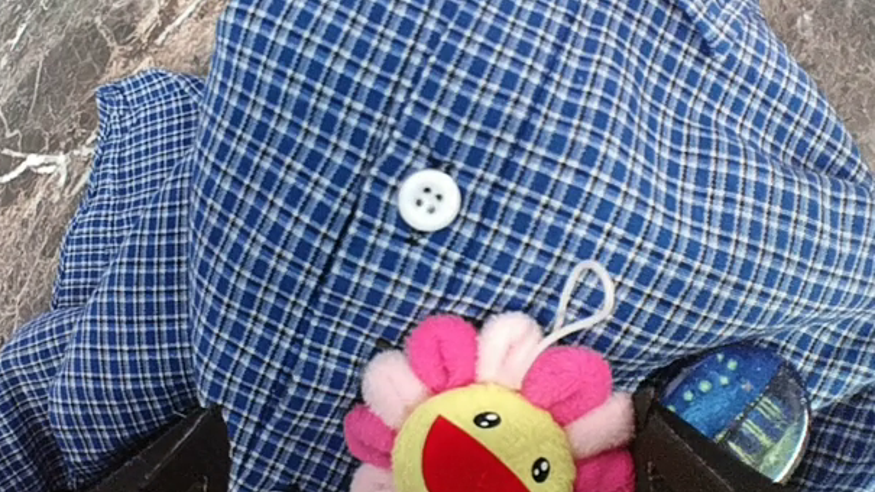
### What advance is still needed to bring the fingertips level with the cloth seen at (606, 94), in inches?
about 1.5 in

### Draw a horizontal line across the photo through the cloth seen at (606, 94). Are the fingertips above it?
no

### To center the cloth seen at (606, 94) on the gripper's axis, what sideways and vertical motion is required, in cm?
right: 4.1 cm, up: 6.3 cm

